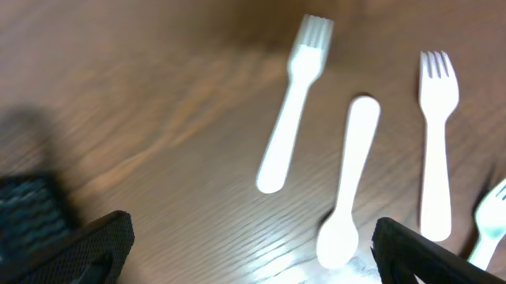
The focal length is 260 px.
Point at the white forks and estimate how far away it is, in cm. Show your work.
Position in the image: (292, 102)
Edges: (268, 193), (319, 18)
Size in the image = √((319 - 268)² + (193 - 18)²) = 182 px
Real size ≈ 16.9 cm
Distance from the camera = focal length × real size / size in the image = 260 × 16.9 / 182 = 24.1 cm
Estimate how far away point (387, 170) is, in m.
0.227
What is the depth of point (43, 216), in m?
0.261
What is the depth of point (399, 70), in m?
0.220
